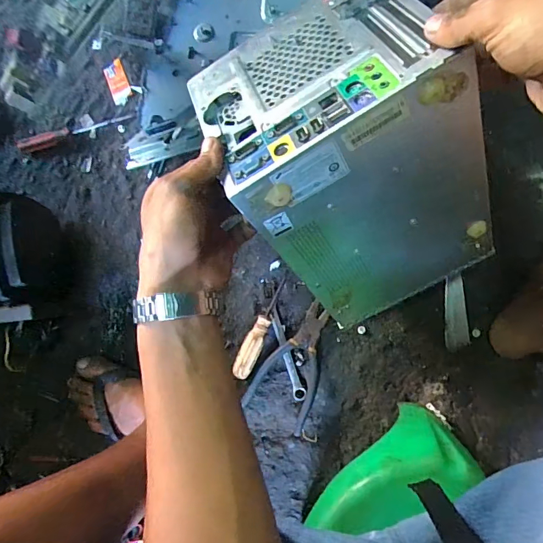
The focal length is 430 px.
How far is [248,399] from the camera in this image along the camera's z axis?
0.61 meters

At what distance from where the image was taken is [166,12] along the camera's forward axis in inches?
26.95

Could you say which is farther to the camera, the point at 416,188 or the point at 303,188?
the point at 416,188

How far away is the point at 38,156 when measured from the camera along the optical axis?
2.249ft

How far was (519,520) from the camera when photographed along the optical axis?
34.0 centimetres

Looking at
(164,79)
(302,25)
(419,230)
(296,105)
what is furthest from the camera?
(164,79)

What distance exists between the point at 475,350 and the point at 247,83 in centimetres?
47.3

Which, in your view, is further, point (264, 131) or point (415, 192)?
point (415, 192)

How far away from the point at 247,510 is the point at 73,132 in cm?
63.9

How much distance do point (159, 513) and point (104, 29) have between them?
69.1cm

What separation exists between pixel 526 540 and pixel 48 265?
637mm

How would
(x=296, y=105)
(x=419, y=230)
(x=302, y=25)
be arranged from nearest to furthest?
(x=296, y=105) < (x=302, y=25) < (x=419, y=230)

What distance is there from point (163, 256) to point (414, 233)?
0.25 meters

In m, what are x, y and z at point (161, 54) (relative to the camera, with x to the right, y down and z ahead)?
(-0.174, -0.345, 0.678)

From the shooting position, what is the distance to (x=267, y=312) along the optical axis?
630mm

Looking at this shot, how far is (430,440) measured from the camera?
1.599 ft

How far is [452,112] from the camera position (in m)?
0.32

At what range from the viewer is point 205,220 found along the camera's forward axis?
0.32 metres

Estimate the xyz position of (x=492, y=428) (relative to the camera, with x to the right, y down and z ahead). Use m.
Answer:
(0.304, 0.216, 0.587)

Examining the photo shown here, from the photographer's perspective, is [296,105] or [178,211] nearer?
[178,211]

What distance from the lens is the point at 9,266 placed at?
549mm

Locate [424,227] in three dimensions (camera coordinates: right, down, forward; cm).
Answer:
(14.9, -4.3, 41.6)

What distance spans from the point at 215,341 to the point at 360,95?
0.665 ft
